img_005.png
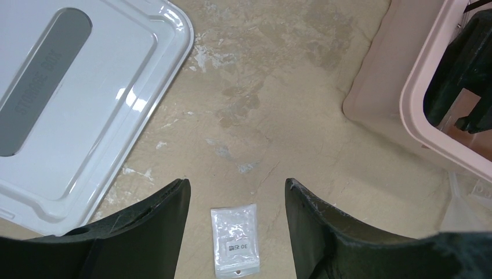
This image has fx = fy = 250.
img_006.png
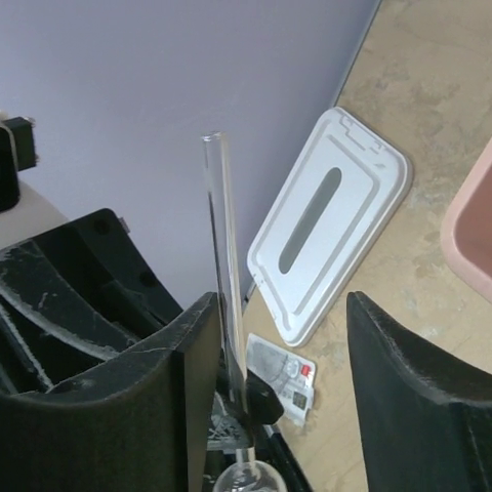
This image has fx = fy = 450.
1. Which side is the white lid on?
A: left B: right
B
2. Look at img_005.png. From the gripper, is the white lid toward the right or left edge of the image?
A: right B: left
B
